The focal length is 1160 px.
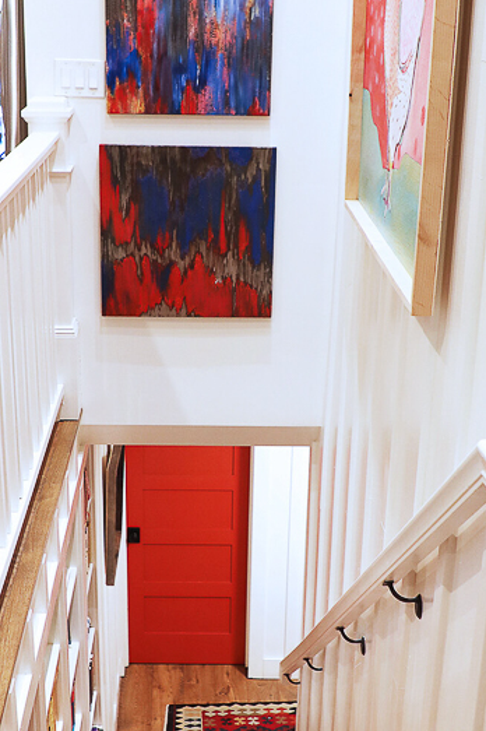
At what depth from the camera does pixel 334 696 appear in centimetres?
342

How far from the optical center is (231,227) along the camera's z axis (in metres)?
3.68

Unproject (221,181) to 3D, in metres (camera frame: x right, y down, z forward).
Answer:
(-0.07, -0.57, 3.64)

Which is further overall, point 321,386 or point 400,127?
point 321,386

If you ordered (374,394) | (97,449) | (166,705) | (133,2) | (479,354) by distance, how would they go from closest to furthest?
(479,354) → (374,394) → (133,2) → (97,449) → (166,705)

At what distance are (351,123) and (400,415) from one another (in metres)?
0.83

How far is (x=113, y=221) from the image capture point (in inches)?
144

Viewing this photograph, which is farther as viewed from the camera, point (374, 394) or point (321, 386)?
point (321, 386)

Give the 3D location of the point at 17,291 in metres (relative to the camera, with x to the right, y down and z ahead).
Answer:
(-0.53, -0.17, 2.70)

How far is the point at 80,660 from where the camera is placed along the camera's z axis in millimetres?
4451

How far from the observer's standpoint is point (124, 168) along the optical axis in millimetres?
3602

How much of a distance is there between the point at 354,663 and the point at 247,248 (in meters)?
1.37

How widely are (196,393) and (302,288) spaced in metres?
0.50

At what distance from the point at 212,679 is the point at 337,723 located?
371cm

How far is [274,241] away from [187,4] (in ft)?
2.50

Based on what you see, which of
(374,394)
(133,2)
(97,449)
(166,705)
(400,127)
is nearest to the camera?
(400,127)

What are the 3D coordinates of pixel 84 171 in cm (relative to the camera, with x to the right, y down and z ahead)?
(-49, -60, 360)

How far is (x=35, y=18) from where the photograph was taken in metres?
3.47

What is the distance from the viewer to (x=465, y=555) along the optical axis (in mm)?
1886

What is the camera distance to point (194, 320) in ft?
12.5

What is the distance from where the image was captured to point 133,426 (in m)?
3.88

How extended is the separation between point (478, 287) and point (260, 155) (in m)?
1.89

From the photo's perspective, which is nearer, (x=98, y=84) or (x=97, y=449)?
(x=98, y=84)
